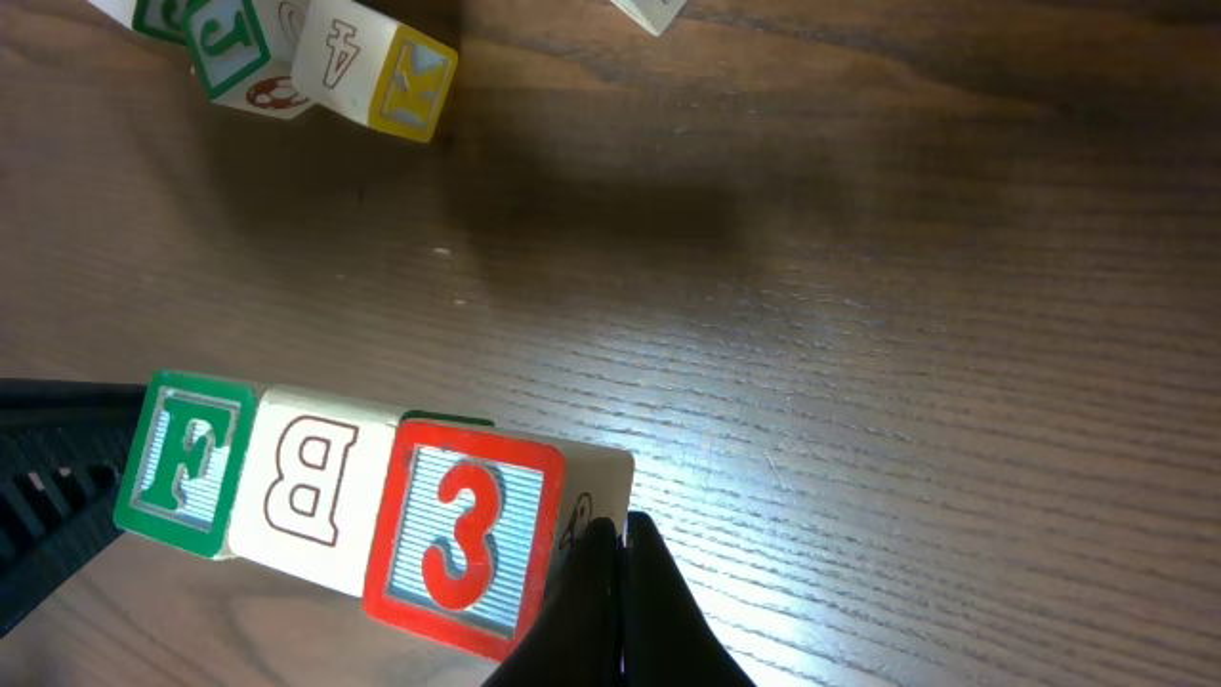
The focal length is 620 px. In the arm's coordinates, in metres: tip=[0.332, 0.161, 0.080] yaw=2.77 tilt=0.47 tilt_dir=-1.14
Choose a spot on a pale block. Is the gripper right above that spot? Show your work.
Pale block: at (308, 502)
Going straight down, the gripper lands at: (714, 430)
Error right in the picture ≈ -0.045 m
Error up in the picture ≈ 0.009 m (as if seen from straight overhead; perspective puts the point's pixel below the landing spot)
Picture right, in the arm's axes = (cos(yaw), sin(yaw)) = (cos(2.77), sin(2.77)) = (-0.932, 0.363)
Picture up, in the arm's axes = (-sin(yaw), cos(yaw)) = (-0.363, -0.932)
Move = error right × picture right + error up × picture up = -0.045 × (-0.932, 0.363) + 0.009 × (-0.363, -0.932) = (0.039, -0.025) m
New position = tip + move = (0.332, 0.161) + (0.039, -0.025) = (0.371, 0.136) m
Distance to move = √(0.039² + (-0.025)²) = 0.046 m
Lined up (within 0.02 m)? 0.046 ≥ 0.02, so no
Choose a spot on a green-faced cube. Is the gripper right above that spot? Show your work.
Green-faced cube: at (197, 416)
Going straight down, the gripper lands at: (714, 430)
Error right in the picture ≈ -0.075 m
Error up in the picture ≈ 0.019 m
Picture right, in the arm's axes = (cos(yaw), sin(yaw)) = (cos(2.77), sin(2.77)) = (-0.932, 0.363)
Picture up, in the arm's axes = (-sin(yaw), cos(yaw)) = (-0.363, -0.932)
Move = error right × picture right + error up × picture up = -0.075 × (-0.932, 0.363) + 0.019 × (-0.363, -0.932) = (0.063, -0.045) m
New position = tip + move = (0.332, 0.161) + (0.063, -0.045) = (0.395, 0.116) m
Distance to move = √(0.063² + (-0.045)²) = 0.077 m
Lined up (within 0.02 m)? 0.077 ≥ 0.02, so no
